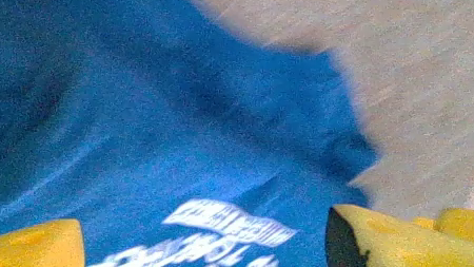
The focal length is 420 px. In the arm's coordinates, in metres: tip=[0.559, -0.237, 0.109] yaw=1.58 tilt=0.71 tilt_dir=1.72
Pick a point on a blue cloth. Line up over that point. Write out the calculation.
Blue cloth: at (44, 86)
Spot straight below the gripper: (56, 108)
Error right in the image ~ -0.008 m
Error up in the image ~ 0.016 m
Image right, in the arm's axes = (cos(yaw), sin(yaw)) = (cos(1.58), sin(1.58)) = (-0.009, 1.000)
Image up, in the arm's axes = (-sin(yaw), cos(yaw)) = (-1.000, -0.009)
Move = error right * image right + error up * image up = -0.008 * (-0.009, 1.000) + 0.016 * (-1.000, -0.009) = (-0.016, -0.008) m
New position = tip + move = (0.559, -0.237) + (-0.016, -0.008) = (0.543, -0.245) m
Distance to move = sqrt((-0.016)**2 + (-0.008)**2) = 0.018 m
Lined up already (within 0.02 m)? 0.018 < 0.02, so yes
